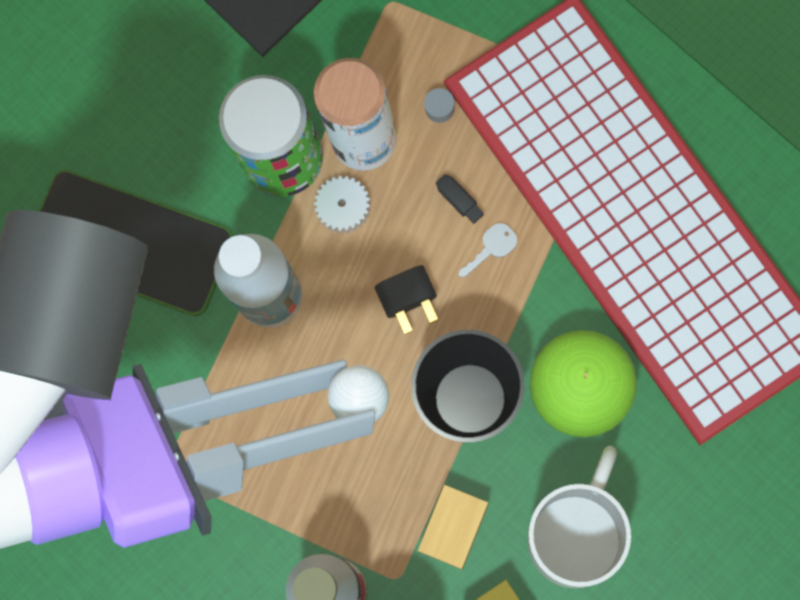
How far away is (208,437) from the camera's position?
1326mm

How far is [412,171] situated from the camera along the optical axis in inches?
53.36

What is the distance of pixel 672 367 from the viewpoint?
1295mm

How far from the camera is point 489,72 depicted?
4.425 ft

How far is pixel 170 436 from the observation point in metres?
1.02

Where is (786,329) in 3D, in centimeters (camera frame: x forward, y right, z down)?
(129.5, 30.1, 2.3)

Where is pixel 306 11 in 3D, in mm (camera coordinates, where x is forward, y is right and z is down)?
(1250, -70, -217)

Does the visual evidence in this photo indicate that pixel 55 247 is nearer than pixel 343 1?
Yes

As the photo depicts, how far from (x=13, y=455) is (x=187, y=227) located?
425 mm

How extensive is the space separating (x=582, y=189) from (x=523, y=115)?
0.08 m

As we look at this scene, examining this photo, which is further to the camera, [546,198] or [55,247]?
[546,198]

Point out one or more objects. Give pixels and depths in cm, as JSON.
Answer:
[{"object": "bottle", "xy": [258, 280], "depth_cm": 121.5}, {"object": "plug", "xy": [459, 198], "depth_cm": 133.6}]

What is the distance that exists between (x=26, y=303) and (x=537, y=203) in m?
0.53

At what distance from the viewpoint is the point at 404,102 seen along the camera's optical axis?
136.6 cm

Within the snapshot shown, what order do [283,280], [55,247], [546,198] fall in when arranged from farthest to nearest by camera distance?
[546,198] > [283,280] > [55,247]

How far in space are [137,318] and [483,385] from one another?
286 mm

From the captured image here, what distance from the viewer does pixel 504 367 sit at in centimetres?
127.5

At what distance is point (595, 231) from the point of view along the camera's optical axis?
1319 mm
